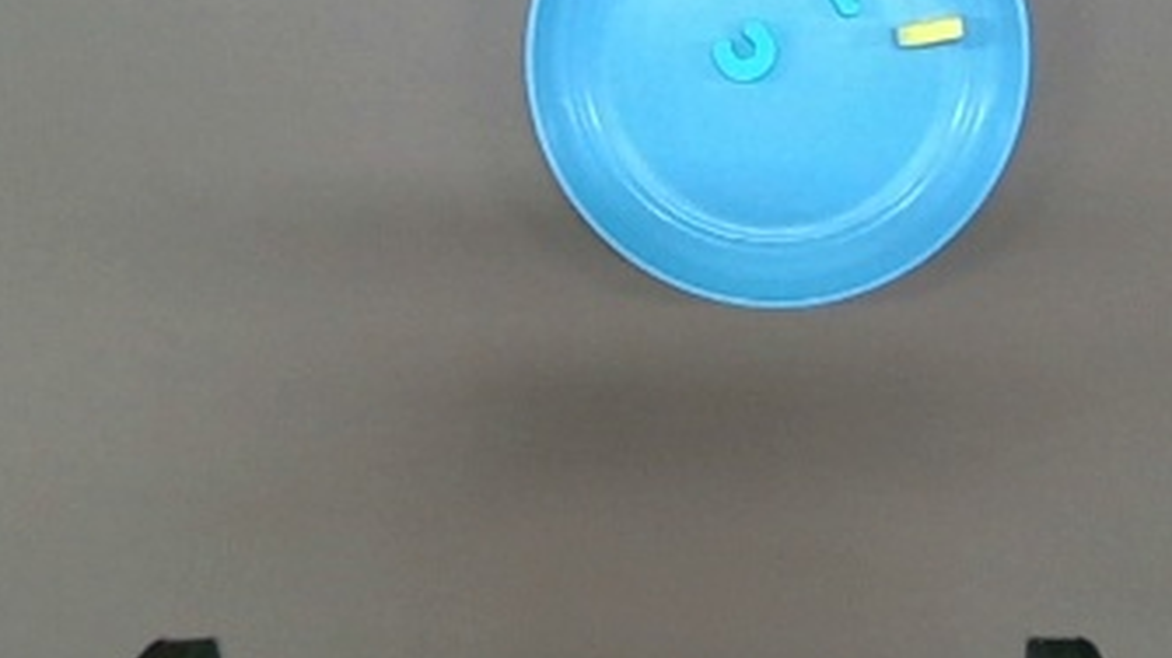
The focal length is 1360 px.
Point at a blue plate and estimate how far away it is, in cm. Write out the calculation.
Location: (760, 120)
Edge pixels: (530, 57), (1026, 57)
Apparent size = 1026 - 530 = 496 px
Actual size ≈ 19.7 cm
Distance from the camera = focal length · actual size / apparent size = 1360 · 19.7 / 496 = 54.0 cm
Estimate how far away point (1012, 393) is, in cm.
58.2
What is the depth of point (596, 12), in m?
0.546
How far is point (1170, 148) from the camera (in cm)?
56.4
